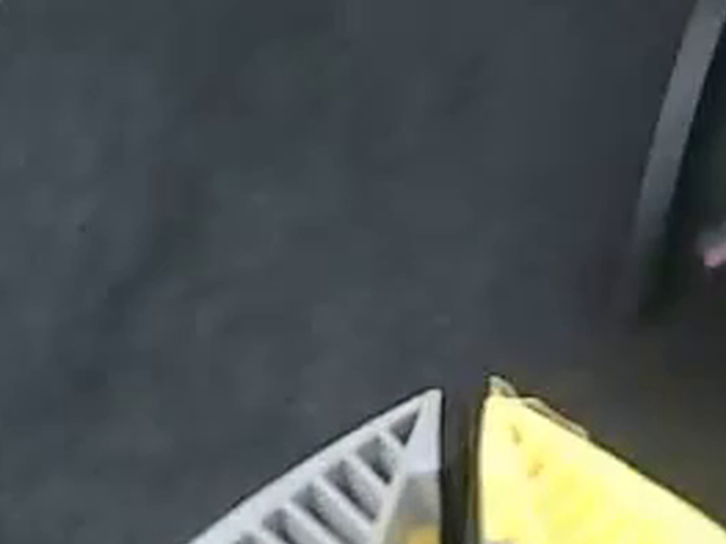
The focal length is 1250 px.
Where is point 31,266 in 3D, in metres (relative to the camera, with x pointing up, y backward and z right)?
(0.001, -0.168, -0.042)

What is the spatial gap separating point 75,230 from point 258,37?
3.5cm

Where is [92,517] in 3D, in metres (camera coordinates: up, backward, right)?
(-0.032, -0.172, -0.035)

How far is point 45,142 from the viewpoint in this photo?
0.541ft

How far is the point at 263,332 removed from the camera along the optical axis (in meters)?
0.16

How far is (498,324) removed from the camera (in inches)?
6.08

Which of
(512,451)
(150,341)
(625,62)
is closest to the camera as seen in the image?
(512,451)

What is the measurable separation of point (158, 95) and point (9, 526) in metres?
0.06

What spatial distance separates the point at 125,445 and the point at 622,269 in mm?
69

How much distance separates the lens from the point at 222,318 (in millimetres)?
163

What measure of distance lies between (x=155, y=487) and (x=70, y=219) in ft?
0.12

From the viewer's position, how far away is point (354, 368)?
6.29 inches

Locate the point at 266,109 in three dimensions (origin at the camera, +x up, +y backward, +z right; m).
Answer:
(0.020, -0.157, -0.012)

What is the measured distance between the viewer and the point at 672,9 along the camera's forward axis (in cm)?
14.4

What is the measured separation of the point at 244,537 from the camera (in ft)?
0.34

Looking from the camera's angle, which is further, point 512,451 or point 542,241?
point 542,241

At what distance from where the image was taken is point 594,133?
0.486ft

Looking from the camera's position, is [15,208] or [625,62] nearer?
[625,62]

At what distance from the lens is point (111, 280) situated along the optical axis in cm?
16.6

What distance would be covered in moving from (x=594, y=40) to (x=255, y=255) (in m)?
0.05

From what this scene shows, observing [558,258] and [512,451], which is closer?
[512,451]

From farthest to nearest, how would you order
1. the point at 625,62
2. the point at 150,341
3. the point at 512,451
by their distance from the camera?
the point at 150,341 → the point at 625,62 → the point at 512,451
